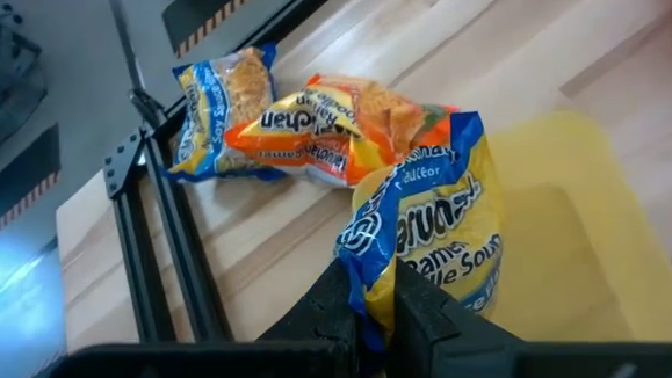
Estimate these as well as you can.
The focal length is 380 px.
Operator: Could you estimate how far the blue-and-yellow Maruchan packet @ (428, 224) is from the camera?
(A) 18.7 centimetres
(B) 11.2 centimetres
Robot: B
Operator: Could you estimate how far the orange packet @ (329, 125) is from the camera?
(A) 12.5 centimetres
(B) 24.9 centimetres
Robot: B
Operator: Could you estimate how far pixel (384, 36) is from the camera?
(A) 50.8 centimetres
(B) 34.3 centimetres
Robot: B
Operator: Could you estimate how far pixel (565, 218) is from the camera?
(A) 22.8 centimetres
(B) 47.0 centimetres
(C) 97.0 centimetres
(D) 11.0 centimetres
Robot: A
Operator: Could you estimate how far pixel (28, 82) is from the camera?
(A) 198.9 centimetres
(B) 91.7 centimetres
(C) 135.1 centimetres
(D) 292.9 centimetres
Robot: D
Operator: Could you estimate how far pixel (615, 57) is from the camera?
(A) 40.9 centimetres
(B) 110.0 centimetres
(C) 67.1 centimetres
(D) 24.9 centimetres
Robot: D
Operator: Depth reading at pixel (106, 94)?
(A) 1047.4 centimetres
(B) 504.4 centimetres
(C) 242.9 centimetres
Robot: C
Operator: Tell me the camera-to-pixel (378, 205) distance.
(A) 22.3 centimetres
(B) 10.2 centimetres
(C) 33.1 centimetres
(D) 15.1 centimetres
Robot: B
